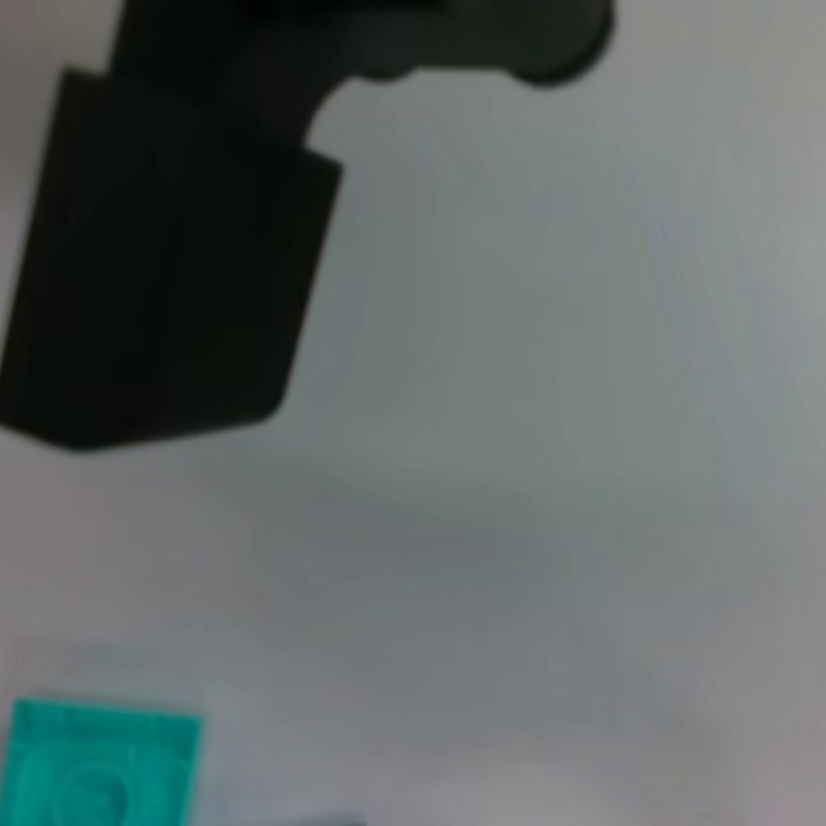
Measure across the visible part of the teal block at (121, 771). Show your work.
Physical size ≈ 3.2 cm
Opposite edges: (4, 760), (192, 779)
Size in the image = √((192 − 4)² + (779 − 760)²) = 189 px
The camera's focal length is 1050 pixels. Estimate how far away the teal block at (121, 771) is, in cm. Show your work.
Distance from the camera = focal length × physical size ÷ size in the image = 1050 × 3.2 ÷ 189 = 17.8 cm
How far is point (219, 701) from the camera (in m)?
0.19
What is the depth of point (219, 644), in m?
0.19
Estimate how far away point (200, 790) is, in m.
0.19
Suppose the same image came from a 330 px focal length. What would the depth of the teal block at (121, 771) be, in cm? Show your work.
Distance from the camera = focal length × physical size ÷ size in the image = 330 × 3.2 ÷ 189 = 5.6 cm
